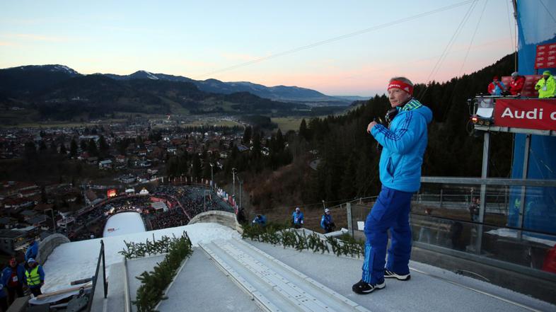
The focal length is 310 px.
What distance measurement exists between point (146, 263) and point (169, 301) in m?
2.42

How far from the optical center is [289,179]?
49.3m

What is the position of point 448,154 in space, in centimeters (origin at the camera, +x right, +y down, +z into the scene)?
(1606, -13, 2930)

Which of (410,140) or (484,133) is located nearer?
(410,140)

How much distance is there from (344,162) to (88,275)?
33488mm

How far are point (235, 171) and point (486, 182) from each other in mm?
51951

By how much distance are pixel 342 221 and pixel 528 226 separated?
32.6 feet

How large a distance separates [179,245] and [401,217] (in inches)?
176

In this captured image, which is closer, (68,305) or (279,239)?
(68,305)

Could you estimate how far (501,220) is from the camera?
581 cm

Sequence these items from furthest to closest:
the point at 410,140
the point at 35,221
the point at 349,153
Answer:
the point at 35,221 → the point at 349,153 → the point at 410,140

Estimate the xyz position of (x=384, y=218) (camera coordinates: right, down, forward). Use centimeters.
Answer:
(113, 66, 331)

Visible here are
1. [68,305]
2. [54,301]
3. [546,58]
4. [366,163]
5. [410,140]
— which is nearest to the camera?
[410,140]

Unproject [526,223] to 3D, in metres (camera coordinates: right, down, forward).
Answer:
(4.35, 1.18, 5.45)

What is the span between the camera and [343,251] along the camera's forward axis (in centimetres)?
520

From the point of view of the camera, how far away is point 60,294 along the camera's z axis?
248 inches

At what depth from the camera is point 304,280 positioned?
14.0 ft

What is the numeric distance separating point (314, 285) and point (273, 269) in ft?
3.32

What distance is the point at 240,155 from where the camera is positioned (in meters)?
67.6

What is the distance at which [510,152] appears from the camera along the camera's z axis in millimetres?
27156

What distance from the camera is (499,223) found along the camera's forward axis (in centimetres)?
587

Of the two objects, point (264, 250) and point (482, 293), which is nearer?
point (482, 293)

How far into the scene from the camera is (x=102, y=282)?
5.31 meters
